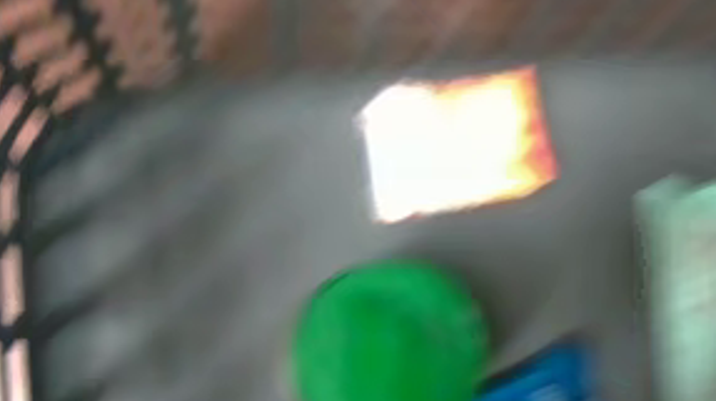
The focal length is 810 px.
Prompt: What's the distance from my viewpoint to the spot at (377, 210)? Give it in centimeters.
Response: 37.8 cm

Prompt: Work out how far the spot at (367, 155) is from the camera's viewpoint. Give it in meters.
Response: 0.381 m

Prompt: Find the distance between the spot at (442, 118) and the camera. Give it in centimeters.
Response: 36.8 cm

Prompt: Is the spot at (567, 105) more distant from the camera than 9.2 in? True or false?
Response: true

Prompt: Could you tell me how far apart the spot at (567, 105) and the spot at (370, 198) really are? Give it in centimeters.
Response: 11.0 cm

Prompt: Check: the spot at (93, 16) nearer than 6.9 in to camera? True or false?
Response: false

